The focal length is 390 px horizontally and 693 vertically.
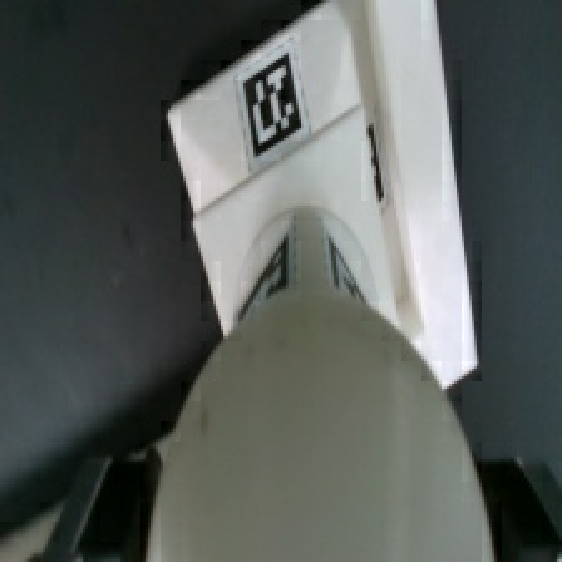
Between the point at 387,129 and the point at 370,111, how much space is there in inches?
0.48

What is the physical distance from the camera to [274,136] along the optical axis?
15.7cm

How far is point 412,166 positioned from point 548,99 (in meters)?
0.078

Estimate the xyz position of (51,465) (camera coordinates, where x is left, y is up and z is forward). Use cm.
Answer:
(12.6, -5.7, 21.5)

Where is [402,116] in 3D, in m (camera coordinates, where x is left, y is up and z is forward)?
(-0.045, 0.034, 0.150)

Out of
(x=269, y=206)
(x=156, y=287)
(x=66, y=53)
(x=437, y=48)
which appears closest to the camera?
(x=269, y=206)

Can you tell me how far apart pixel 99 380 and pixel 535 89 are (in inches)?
8.85

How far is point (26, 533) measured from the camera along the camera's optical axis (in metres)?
0.219

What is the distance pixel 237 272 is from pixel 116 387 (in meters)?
0.112

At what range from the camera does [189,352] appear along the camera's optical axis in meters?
0.203

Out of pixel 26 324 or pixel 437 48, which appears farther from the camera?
pixel 26 324

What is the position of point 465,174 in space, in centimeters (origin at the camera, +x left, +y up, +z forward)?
(-8.5, 2.7, 18.8)

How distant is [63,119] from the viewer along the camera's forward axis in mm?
176

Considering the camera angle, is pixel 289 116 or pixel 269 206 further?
pixel 289 116

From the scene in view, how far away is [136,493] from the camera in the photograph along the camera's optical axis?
0.087m

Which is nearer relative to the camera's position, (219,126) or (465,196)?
(219,126)

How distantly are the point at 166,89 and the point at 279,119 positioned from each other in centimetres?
5.4

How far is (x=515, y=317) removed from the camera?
0.673 ft

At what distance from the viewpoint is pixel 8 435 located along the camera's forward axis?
0.210 metres

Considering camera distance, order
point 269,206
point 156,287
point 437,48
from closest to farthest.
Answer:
point 269,206, point 437,48, point 156,287

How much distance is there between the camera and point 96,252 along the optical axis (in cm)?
19.0

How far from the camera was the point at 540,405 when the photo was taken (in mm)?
217
